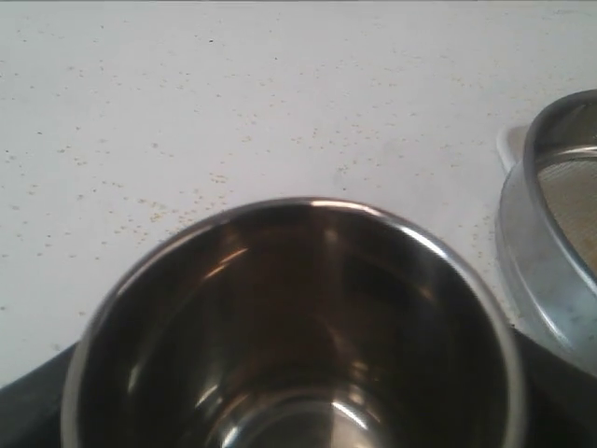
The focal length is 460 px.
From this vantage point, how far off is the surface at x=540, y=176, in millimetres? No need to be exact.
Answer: 287 mm
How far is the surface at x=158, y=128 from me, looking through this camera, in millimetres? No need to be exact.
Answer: 314 mm
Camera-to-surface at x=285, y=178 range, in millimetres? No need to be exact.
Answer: 288 mm
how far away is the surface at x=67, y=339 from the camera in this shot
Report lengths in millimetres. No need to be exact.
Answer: 206 mm
